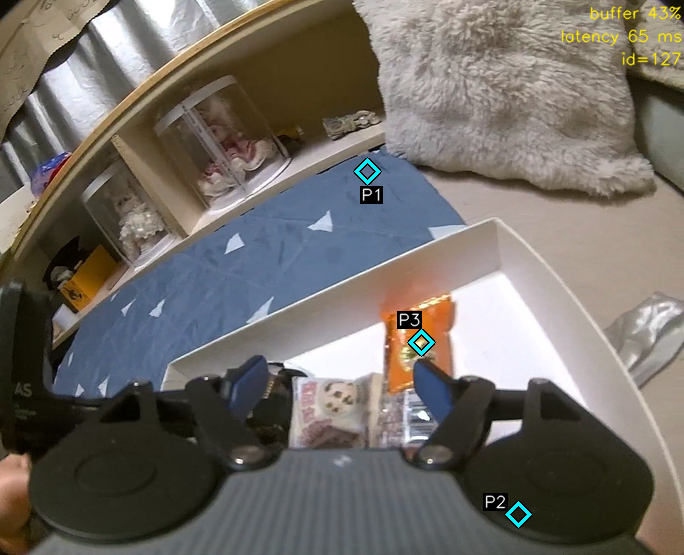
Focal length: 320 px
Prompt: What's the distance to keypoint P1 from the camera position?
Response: about 420mm

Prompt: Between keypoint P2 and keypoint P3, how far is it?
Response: about 161mm

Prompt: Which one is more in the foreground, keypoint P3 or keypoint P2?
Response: keypoint P2

